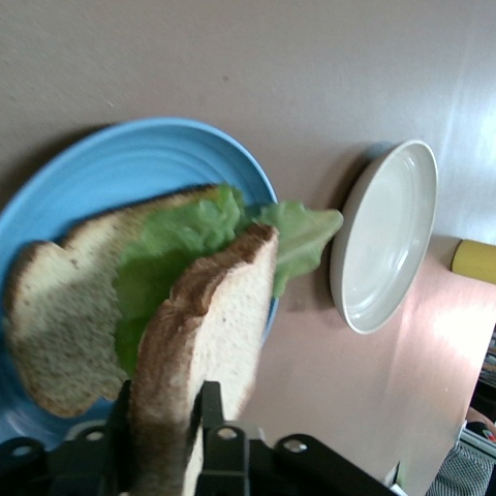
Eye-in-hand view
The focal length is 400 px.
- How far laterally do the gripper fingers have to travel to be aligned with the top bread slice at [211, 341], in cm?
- right: 1.6 cm
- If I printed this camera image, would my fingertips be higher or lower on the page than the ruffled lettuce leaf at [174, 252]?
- lower
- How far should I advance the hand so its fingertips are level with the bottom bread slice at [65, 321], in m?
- 0.024 m
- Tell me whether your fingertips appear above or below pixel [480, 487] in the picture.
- above
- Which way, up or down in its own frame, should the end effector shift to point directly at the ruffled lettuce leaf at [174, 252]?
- up
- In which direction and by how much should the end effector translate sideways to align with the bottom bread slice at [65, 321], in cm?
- left: 5.1 cm
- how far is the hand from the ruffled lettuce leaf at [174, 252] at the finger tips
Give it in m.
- 0.070 m
